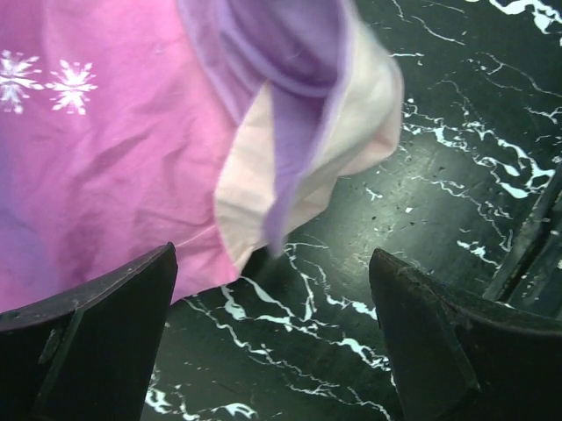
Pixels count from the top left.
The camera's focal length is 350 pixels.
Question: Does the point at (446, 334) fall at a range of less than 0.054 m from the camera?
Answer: no

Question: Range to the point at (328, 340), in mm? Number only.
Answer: 303

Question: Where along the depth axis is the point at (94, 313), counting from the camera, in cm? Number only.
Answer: 8.2

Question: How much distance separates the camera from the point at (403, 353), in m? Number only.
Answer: 0.107

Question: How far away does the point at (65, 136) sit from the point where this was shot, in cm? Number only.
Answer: 20.9

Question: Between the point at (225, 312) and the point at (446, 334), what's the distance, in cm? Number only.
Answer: 24.6

